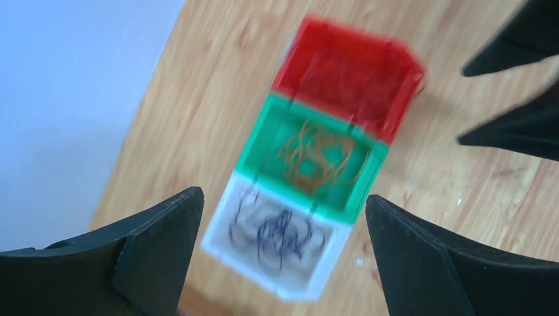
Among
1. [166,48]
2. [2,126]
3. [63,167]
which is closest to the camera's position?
[2,126]

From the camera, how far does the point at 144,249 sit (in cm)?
8.9

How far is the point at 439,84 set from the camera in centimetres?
41.5

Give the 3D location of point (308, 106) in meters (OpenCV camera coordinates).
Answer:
(0.033, -0.072, 0.382)

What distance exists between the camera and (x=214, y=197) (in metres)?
0.492

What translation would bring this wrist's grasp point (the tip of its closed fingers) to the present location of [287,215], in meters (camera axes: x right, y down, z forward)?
(0.005, 0.068, 0.301)

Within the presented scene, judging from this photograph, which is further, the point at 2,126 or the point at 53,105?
the point at 53,105

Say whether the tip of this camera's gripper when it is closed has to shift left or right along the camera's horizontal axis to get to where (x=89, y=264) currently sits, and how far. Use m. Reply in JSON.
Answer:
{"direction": "left", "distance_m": 0.044}

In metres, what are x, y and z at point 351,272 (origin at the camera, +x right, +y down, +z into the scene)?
(0.101, 0.168, 0.427)

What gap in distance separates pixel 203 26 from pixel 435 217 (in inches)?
19.90

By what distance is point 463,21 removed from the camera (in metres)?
0.413

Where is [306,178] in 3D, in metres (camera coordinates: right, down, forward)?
(0.035, 0.026, 0.440)

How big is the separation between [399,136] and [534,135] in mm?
224

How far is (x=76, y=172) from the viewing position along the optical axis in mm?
482

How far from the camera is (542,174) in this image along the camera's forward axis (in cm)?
37.5

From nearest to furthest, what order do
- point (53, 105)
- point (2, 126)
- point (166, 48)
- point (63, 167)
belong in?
point (2, 126) < point (53, 105) < point (63, 167) < point (166, 48)

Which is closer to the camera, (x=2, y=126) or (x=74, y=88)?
(x=2, y=126)

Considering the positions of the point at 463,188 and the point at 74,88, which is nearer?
the point at 463,188

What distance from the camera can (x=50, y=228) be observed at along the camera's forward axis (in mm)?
481

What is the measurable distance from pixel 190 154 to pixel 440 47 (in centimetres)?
44.0

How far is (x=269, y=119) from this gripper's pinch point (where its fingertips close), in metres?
0.274

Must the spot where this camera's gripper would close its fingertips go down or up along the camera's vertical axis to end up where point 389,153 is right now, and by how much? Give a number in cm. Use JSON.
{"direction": "up", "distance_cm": 2.9}

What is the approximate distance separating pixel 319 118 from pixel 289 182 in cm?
11.8

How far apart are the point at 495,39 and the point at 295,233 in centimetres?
34.0

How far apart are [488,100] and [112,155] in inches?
24.98

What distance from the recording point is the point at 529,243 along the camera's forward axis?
1.224ft

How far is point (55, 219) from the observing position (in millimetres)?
481
